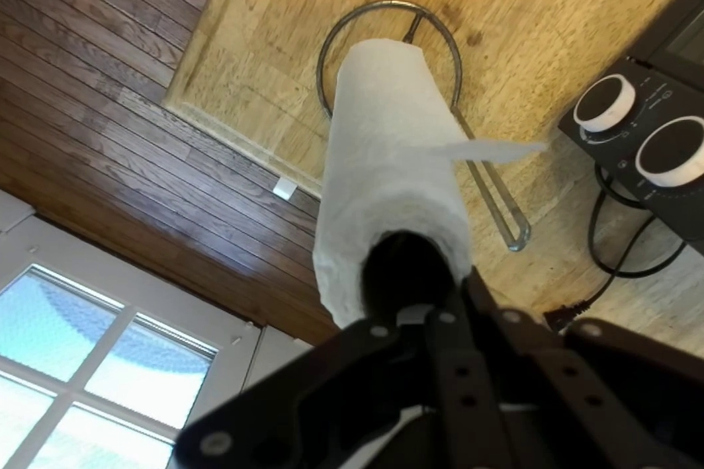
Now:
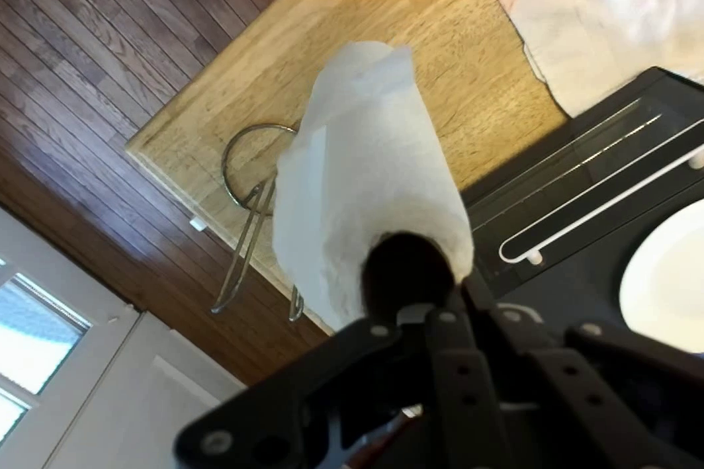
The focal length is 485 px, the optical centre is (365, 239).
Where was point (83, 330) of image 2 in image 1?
[211, 356]
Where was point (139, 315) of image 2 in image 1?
[261, 331]
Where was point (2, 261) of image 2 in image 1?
[121, 304]
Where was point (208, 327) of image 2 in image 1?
[329, 329]
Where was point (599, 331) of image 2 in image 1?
on the gripper
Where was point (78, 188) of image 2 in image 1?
[171, 216]
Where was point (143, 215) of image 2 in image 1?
[239, 227]
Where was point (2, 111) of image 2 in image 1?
[85, 157]
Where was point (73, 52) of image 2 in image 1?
[129, 76]
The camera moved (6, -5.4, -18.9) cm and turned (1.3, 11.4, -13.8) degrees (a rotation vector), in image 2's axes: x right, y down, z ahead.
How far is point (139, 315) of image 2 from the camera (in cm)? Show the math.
Match in image 1: (261, 331)
Lens distortion: small
Without the rotation = (261, 331) rotated by (-1.3, -11.4, 13.8) degrees = (132, 308)
Disparity in x = 132 - 139 = -7 px, too small to triangulate
Depth by eye: about 181.6 cm
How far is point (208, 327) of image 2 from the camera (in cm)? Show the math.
Match in image 1: (329, 329)
Lens distortion: small
Without the rotation = (329, 329) rotated by (-1.3, -11.4, 13.8) degrees = (207, 321)
Disparity in y = 321 - 327 = -6 px, too small to triangulate
Depth by eye: about 189.4 cm
